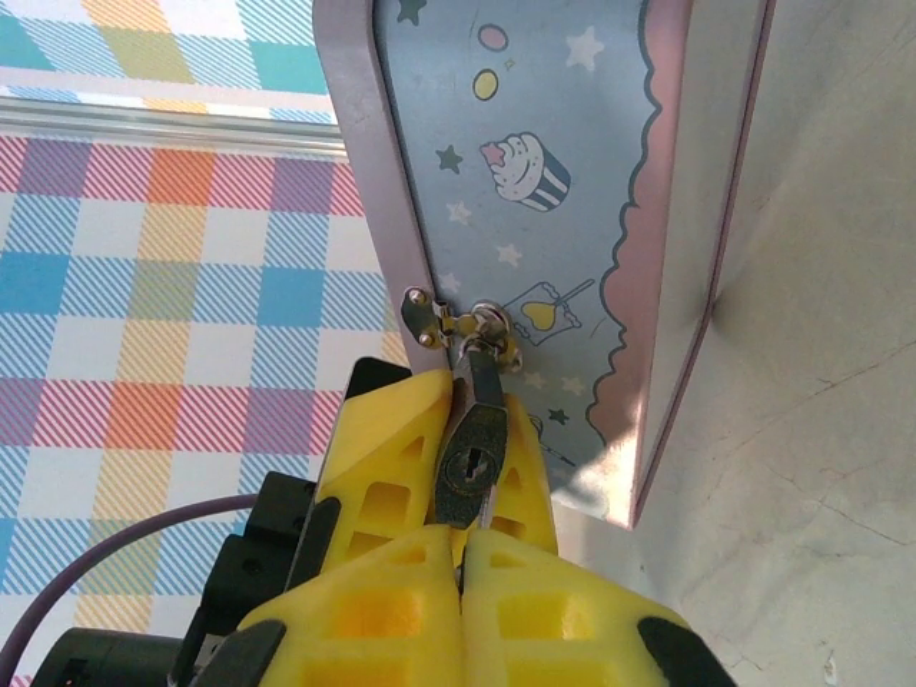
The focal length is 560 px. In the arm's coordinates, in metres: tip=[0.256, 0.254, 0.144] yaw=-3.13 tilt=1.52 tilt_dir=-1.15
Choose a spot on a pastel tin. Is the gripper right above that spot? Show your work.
Pastel tin: at (544, 215)
Spot straight below the gripper: right of the picture
Error right in the picture ≈ 0.021 m (as if seen from straight overhead; perspective puts the point's pixel left of the landing spot)
Error up in the picture ≈ 0.067 m
Picture right, in the arm's axes = (cos(yaw), sin(yaw)) = (cos(-3.13), sin(-3.13)) = (-1.000, -0.012)
Picture up, in the arm's axes = (-sin(yaw), cos(yaw)) = (0.012, -1.000)
Move = error right * picture right + error up * picture up = 0.021 * (-1.000, -0.012) + 0.067 * (0.012, -1.000) = (-0.020, -0.067) m
New position = tip + move = (0.256, 0.254) + (-0.020, -0.067) = (0.236, 0.187) m
Distance to move = sqrt((-0.020)^2 + (-0.067)^2) = 0.070 m
Lined up (within 0.02 m)? 0.070 >= 0.02, so no
